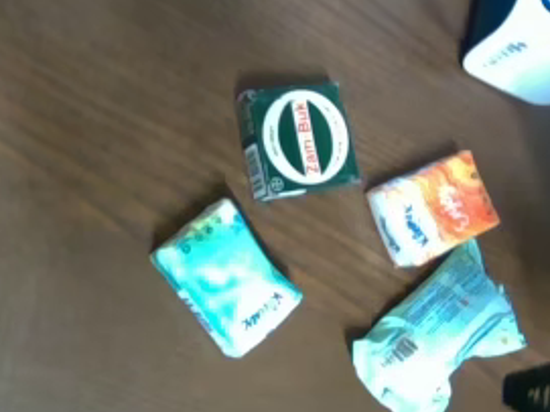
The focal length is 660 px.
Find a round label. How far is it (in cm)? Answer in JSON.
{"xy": [305, 128], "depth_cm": 39.2}
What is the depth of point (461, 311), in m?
0.407
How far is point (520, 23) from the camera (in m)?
0.416
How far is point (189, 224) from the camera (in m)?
0.391
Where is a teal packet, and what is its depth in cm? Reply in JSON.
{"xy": [220, 272], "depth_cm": 36.0}
